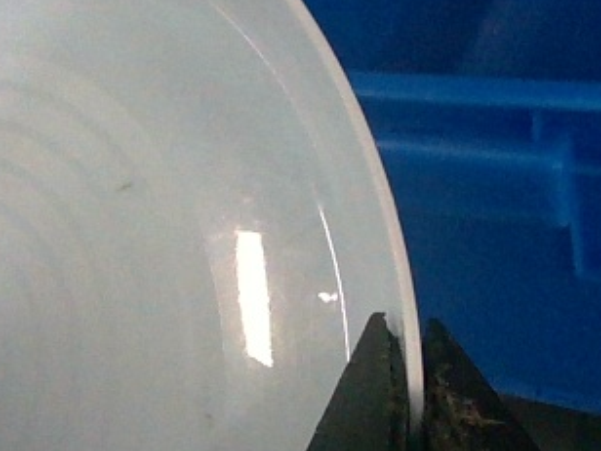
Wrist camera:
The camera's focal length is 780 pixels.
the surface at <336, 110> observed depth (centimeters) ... 10
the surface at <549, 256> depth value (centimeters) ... 29
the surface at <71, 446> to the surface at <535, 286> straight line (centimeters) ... 22
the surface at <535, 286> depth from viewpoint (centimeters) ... 30
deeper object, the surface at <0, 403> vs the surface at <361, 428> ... surface at <0, 403>
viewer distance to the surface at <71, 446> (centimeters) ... 12
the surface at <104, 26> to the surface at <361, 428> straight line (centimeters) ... 8
